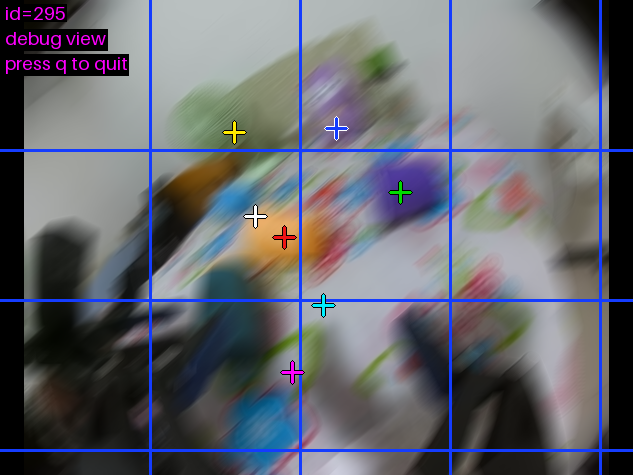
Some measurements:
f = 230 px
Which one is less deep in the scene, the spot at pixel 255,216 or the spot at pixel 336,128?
the spot at pixel 255,216

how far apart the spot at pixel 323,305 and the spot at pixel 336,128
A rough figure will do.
approx. 448 millimeters

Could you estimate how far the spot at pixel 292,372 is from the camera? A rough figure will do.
approx. 168 millimeters

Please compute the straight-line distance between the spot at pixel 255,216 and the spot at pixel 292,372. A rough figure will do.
approx. 166 millimeters

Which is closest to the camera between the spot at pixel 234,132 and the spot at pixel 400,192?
the spot at pixel 400,192

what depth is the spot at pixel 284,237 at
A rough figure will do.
approx. 224 millimeters

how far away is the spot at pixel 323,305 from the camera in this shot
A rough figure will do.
approx. 204 millimeters

